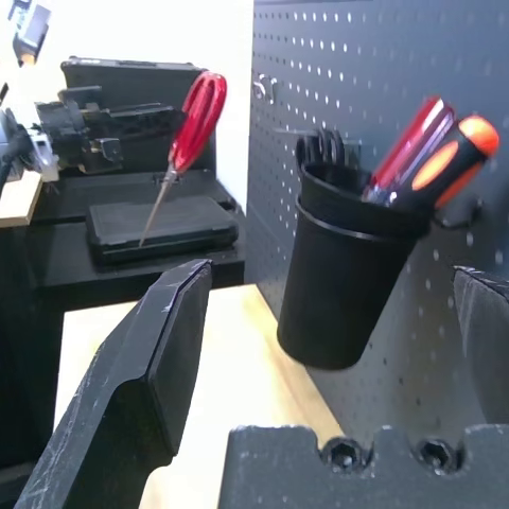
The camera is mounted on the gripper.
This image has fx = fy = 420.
width (the black cup at pixel column 344, row 270) (millimeters): 61
true distance the black cup at pixel column 344, row 270 to the red-handled scissors at pixel column 205, row 101 (millimeters): 207
